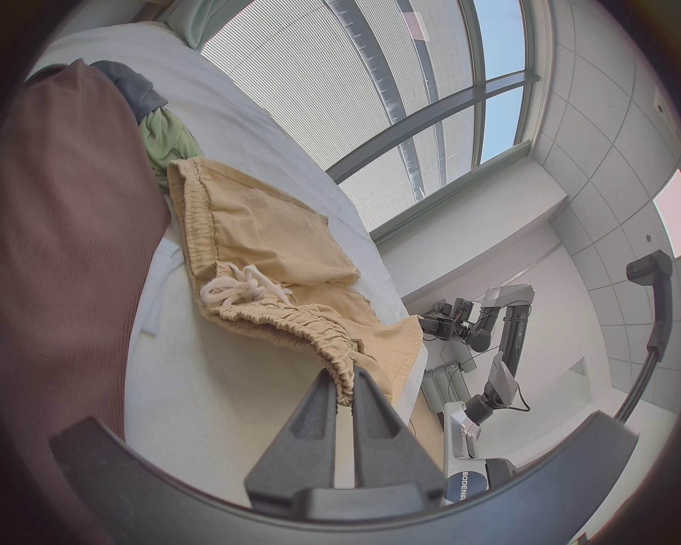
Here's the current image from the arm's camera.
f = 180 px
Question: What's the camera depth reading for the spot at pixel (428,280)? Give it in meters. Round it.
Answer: 2.0 m, roughly.

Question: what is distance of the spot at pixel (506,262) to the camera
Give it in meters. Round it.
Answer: 2.0 m from the camera.

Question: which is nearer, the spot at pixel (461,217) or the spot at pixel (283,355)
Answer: The spot at pixel (283,355), by the look of it.

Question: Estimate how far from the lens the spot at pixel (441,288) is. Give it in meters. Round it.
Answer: Somewhere near 2.4 m.

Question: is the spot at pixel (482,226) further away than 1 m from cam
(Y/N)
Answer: Y

